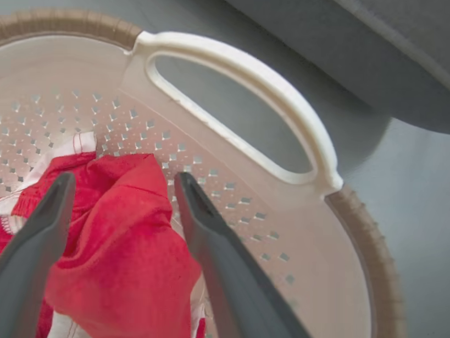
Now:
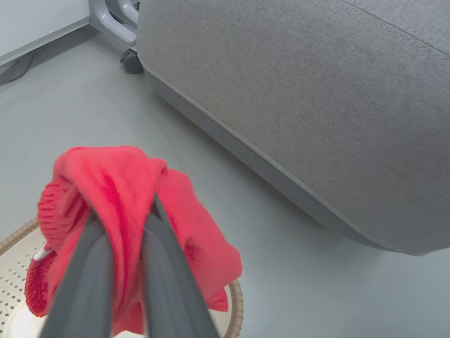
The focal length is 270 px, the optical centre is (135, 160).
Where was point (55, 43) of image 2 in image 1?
out of view
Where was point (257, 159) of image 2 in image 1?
[293, 2]
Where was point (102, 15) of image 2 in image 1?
out of view
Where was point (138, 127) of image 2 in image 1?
out of view
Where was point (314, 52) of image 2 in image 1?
out of view
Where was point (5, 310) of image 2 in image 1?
out of view
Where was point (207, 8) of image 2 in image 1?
out of view
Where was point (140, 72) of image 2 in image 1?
out of view
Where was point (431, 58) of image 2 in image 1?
out of view
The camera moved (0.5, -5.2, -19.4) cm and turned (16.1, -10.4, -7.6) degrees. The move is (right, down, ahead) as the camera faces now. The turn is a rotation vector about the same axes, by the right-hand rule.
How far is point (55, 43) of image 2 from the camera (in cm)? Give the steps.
Match in image 1: out of view, so can't triangulate
Estimated depth ~ 76.3 cm
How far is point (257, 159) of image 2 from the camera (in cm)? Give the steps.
Match in image 1: (293, 2)
Lens distortion: too large to triangulate
Estimated depth ~ 43.2 cm
